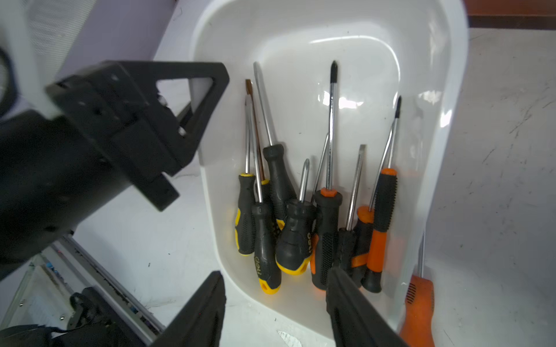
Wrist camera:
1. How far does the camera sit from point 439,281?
7.3 in
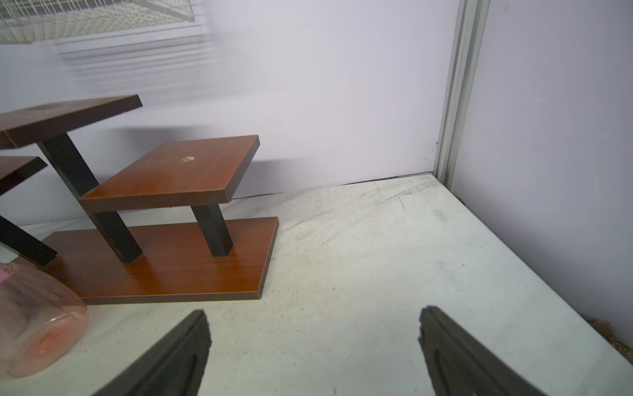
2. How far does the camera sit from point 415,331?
9.7 in
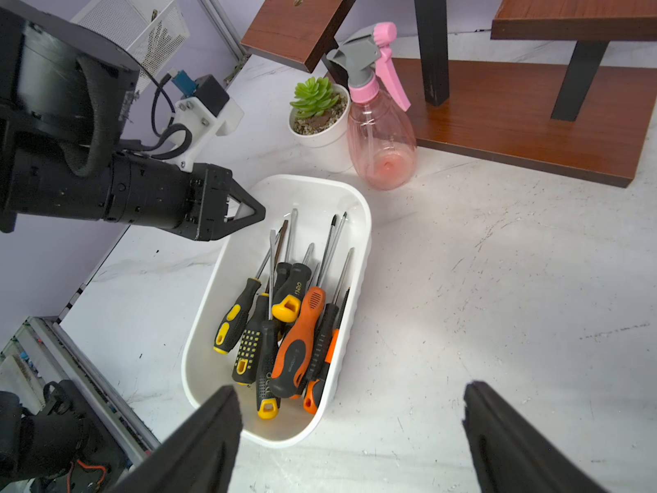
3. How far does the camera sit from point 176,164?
10.8 in
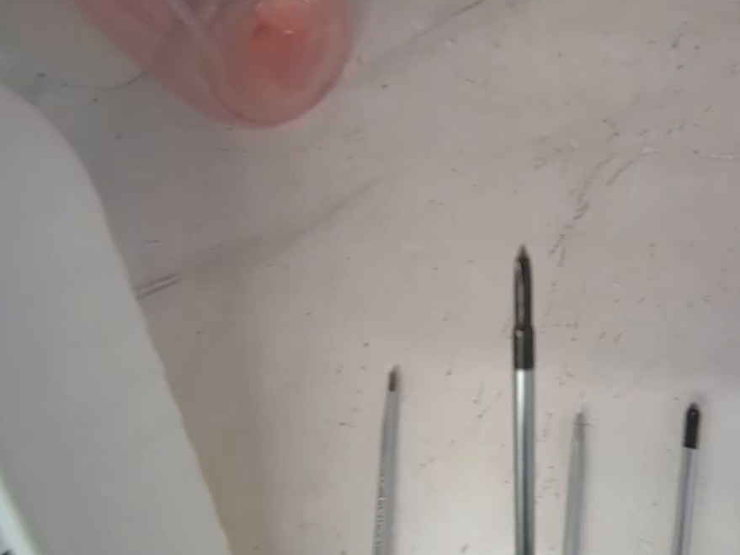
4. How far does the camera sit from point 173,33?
9.7 in
